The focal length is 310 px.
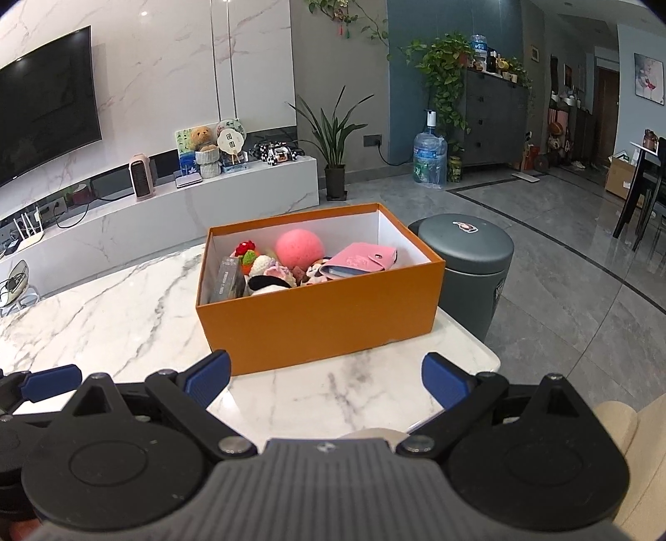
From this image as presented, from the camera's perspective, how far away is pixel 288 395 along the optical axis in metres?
0.351

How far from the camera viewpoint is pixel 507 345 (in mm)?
901

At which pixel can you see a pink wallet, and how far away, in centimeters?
(362, 259), 40.8 centimeters

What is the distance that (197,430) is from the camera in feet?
0.201

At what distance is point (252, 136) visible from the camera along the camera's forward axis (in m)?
1.769

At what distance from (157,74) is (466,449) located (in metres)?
1.974

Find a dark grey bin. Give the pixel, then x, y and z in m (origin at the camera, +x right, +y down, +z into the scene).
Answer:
(470, 266), at (0.307, -0.030, 0.622)

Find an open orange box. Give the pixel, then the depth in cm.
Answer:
[325, 318], 35.7 cm

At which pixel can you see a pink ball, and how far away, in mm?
(300, 246), 479 mm

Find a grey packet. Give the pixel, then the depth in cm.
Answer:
(227, 279), 39.1 cm

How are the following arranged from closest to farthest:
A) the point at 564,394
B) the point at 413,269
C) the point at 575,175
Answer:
1. the point at 564,394
2. the point at 413,269
3. the point at 575,175

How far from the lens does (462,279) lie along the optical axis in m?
0.644

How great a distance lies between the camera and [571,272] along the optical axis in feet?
3.986

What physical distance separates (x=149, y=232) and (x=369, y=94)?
177.1 cm

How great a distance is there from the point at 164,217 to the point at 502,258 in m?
1.564

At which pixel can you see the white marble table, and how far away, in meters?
(104, 316), 0.480 meters

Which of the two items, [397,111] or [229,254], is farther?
[397,111]

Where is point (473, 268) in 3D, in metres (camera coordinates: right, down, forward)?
(0.316, -0.025, 0.622)

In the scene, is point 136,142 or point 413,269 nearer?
point 413,269

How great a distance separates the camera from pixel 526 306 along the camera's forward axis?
1.046 m

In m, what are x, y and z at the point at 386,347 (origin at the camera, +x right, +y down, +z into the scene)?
(0.079, 0.090, 0.409)

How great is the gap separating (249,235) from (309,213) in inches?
4.21

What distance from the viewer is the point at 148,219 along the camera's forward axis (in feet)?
4.745
